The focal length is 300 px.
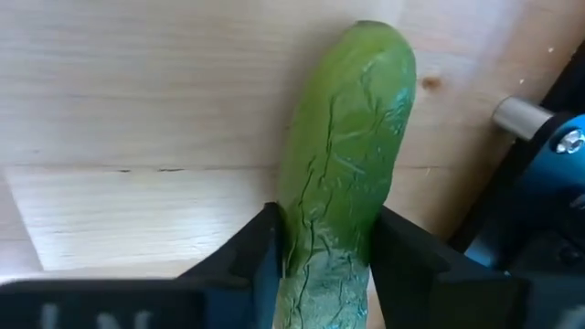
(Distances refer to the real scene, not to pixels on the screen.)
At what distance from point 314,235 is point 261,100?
0.144 feet

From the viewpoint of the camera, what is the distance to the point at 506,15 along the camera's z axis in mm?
93

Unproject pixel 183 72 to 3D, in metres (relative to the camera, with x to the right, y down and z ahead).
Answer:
(-0.030, -0.025, 0.082)

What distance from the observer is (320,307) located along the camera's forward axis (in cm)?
9.4

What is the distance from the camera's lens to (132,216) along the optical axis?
0.346 feet

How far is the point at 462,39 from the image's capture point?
0.095 metres

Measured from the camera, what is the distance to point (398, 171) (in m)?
0.123

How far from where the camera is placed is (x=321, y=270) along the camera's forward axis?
8.9 cm

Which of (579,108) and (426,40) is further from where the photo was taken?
(579,108)

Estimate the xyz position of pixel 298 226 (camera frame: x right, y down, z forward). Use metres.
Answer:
(0.002, 0.018, 0.086)

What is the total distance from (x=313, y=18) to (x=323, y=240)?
0.207 feet

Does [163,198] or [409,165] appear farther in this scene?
[409,165]

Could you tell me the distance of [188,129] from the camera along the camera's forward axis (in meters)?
0.092

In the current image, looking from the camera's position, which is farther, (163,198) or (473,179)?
(473,179)

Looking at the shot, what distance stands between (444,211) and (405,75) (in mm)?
98

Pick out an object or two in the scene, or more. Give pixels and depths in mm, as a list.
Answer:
- green cucumber (343,156): 79 mm

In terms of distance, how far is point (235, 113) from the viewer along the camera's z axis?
9.3 cm

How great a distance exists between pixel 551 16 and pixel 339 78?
84mm
